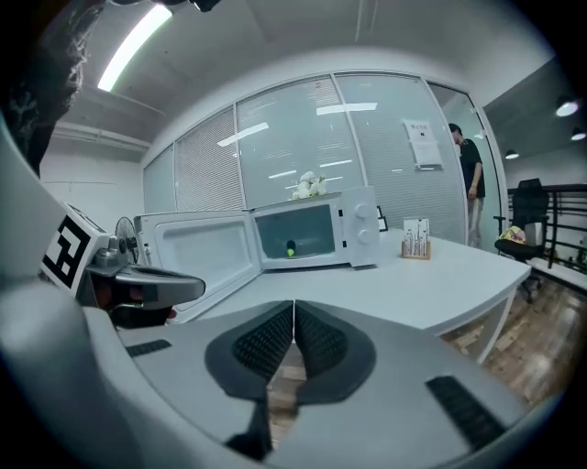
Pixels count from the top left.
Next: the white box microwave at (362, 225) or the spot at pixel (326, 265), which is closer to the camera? The white box microwave at (362, 225)
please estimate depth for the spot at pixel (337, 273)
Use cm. Roughly 42.2 cm
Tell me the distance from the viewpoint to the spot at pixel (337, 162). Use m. Roughly 1.036 m
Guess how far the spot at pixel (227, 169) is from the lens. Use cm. Roughly 126.5 cm
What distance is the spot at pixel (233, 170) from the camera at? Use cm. Roughly 125.3 cm
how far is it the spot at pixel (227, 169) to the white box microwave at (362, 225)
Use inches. Roughly 54.9 in
